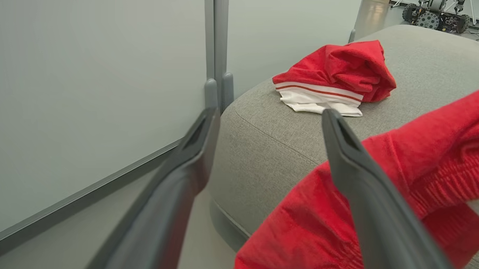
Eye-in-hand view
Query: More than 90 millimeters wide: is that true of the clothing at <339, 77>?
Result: Yes
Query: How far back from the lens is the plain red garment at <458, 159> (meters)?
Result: Roughly 0.115 meters
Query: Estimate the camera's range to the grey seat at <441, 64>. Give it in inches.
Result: Roughly 25.2 inches
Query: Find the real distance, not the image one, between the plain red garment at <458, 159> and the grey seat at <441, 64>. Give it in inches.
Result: Roughly 25.5 inches
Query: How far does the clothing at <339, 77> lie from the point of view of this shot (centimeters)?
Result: Roughly 39.4 centimeters
